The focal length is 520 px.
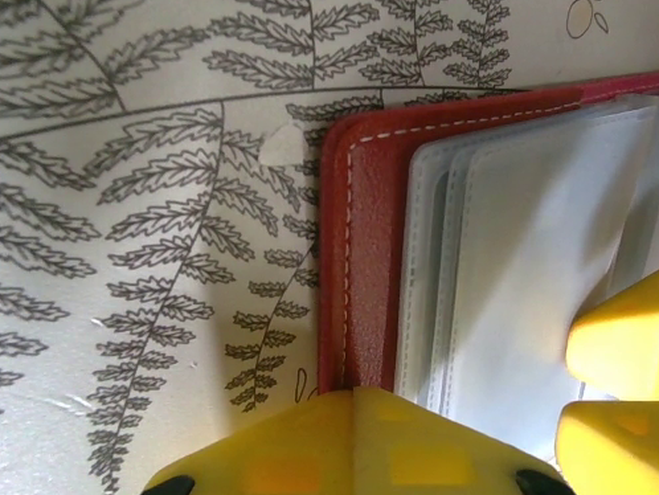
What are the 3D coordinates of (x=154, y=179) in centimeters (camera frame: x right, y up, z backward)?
(-2.1, 0.8, -6.2)

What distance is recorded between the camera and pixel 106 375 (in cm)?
6.8

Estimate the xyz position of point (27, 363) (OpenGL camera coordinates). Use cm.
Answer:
(-3.5, -1.4, -6.1)

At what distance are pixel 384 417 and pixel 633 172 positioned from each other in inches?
3.27

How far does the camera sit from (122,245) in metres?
0.062

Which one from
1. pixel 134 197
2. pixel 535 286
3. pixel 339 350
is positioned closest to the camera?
pixel 134 197

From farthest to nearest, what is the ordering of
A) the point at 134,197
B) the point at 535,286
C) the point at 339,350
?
the point at 535,286 > the point at 339,350 > the point at 134,197

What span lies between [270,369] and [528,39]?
0.241ft

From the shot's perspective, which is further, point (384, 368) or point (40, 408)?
point (384, 368)

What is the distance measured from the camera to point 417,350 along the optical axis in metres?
0.093

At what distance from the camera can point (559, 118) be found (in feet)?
0.309

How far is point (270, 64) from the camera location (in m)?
0.064

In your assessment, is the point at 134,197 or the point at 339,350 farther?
the point at 339,350

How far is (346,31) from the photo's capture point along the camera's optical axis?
6.9 centimetres

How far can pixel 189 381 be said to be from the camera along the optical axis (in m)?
0.076

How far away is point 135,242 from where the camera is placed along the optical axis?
0.208 ft

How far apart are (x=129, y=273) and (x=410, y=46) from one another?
5.1 cm

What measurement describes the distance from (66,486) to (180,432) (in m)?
0.016

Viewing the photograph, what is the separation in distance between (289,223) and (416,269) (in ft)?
0.077

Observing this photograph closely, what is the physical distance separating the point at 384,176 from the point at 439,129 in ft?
0.042

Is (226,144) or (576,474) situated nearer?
(226,144)

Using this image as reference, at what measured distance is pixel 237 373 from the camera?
0.264ft

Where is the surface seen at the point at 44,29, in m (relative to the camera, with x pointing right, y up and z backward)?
(-0.028, 0.021, -0.050)
